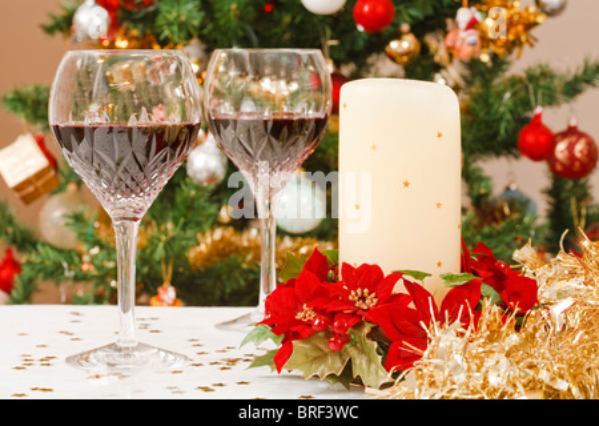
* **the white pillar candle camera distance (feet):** 2.6
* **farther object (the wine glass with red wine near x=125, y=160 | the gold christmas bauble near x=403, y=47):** gold christmas bauble
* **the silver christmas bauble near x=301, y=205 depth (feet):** 5.0
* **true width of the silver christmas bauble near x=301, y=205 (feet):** 0.2
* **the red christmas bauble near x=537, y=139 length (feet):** 0.2
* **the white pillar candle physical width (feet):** 0.2
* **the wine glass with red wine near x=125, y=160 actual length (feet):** 0.6
